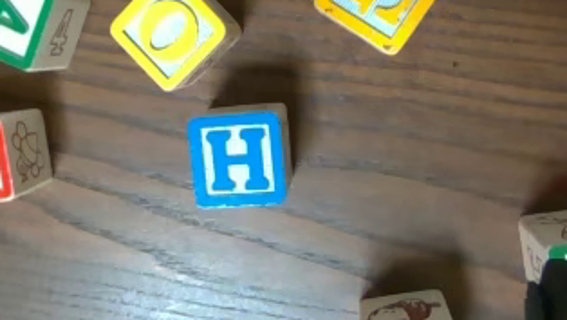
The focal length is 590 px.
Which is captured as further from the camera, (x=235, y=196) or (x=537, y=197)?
(x=537, y=197)

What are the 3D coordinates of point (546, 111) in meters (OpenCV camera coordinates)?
(0.088, -0.017, 0.208)

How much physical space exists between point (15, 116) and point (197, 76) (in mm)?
69

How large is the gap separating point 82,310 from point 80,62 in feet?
0.34

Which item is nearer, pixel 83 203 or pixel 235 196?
pixel 235 196

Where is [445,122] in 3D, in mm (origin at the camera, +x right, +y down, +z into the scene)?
(56, -14, 212)

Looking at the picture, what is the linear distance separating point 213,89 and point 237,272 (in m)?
0.07

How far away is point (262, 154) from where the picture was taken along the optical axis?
19.0 cm

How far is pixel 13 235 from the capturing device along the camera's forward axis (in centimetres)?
23.7

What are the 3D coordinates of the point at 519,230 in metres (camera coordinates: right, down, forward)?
(0.081, 0.024, 0.217)

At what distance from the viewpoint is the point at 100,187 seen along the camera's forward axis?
230 millimetres

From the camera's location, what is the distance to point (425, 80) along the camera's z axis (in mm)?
210

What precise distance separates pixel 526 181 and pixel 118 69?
153 millimetres

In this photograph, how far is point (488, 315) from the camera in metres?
0.22

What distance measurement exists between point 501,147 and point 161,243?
130 mm

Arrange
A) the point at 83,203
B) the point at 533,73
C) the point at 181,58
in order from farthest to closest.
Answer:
the point at 83,203 → the point at 533,73 → the point at 181,58

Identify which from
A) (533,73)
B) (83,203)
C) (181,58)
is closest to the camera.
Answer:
(181,58)

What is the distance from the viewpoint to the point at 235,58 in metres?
0.21

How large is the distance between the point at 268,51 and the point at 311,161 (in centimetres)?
4.4

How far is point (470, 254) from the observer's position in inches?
8.69

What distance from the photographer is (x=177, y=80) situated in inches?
7.40

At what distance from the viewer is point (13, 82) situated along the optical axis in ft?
0.74

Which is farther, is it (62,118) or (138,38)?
(62,118)
